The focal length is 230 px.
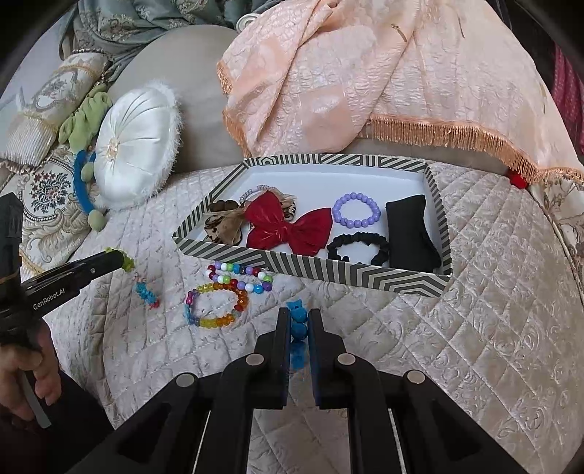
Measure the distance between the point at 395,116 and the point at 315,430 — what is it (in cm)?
47.0

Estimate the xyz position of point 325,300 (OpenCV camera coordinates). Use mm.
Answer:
(29, 41, 212)

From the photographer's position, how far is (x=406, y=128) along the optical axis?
1.102ft

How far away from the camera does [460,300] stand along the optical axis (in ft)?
0.581

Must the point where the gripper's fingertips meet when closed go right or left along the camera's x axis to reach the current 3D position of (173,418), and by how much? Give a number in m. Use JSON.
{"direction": "left", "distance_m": 0.037}

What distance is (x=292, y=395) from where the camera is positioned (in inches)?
6.03

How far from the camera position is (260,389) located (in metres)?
0.067

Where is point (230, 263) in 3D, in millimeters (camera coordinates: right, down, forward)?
(-76, 6, 262)

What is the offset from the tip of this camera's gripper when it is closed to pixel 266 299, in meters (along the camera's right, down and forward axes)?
(-0.029, 0.005, 0.097)

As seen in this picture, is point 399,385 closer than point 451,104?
Yes

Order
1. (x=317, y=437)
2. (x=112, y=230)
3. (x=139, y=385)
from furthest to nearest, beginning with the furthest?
(x=112, y=230)
(x=139, y=385)
(x=317, y=437)

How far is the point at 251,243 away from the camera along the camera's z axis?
0.880 feet

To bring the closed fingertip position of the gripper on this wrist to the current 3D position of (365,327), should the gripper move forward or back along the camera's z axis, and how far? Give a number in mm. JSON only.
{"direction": "forward", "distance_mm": 55}

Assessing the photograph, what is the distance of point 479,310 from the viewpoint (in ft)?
0.532

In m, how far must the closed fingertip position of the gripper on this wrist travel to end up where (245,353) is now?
0.087

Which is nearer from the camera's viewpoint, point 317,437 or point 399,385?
point 399,385

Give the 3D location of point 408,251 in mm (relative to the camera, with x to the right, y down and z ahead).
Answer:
(112, -8, 201)

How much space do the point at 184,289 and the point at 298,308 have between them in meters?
0.189

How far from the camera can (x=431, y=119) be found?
0.302m

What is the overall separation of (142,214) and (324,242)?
453 millimetres

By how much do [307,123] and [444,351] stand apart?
0.431 metres

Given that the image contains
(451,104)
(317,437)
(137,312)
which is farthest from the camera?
(451,104)

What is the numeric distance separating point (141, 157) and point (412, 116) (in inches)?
24.12

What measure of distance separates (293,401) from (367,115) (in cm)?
44.2

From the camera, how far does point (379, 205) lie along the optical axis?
0.950 feet

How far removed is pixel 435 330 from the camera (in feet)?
0.545

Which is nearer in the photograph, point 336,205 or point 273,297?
point 273,297
